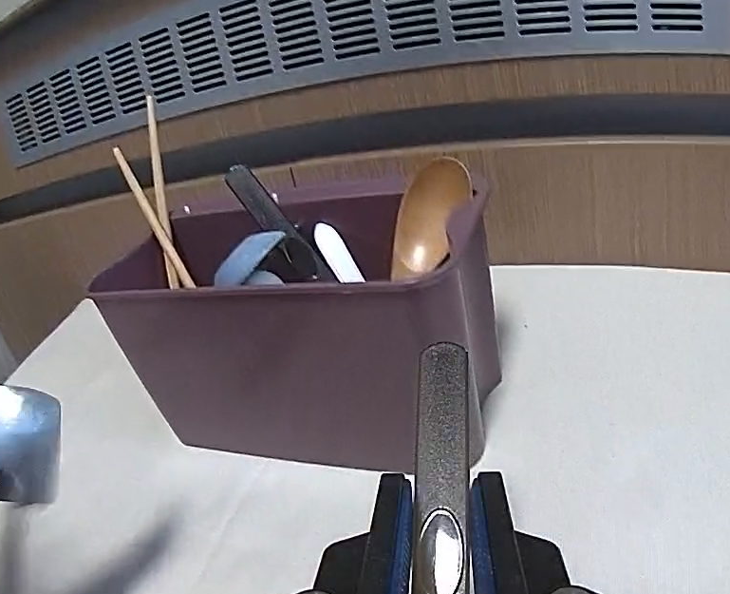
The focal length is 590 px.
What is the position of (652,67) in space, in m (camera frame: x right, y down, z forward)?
(0.157, -0.132, 0.282)

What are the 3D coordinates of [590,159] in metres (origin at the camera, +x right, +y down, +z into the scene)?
(0.133, -0.084, 0.325)

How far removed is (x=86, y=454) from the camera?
0.33 meters

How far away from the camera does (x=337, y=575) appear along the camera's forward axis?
3.41 inches

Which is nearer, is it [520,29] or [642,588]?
[642,588]

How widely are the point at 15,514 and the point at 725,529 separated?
0.38 metres

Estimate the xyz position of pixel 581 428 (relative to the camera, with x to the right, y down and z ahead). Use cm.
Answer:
(10.0, 6.0, 25.3)

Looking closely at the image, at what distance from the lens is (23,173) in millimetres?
497

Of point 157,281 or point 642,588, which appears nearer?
point 642,588

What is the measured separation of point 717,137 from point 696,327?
0.385 ft

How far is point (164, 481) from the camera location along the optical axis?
0.29m

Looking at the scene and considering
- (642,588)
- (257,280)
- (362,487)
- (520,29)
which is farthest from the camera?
(520,29)

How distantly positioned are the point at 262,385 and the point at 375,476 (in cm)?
6.7

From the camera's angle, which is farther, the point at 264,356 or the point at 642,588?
the point at 264,356

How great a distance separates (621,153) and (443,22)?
130 mm

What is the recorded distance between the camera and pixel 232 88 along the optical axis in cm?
38.0

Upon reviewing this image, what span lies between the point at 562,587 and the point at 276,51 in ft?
1.17

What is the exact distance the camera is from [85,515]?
0.28m

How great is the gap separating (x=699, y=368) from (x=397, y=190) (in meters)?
0.18

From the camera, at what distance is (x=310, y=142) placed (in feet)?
1.29

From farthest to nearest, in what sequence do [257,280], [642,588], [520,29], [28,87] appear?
[28,87] → [520,29] → [257,280] → [642,588]

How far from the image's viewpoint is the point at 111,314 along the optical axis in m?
0.27

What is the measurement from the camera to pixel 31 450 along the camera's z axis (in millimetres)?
174
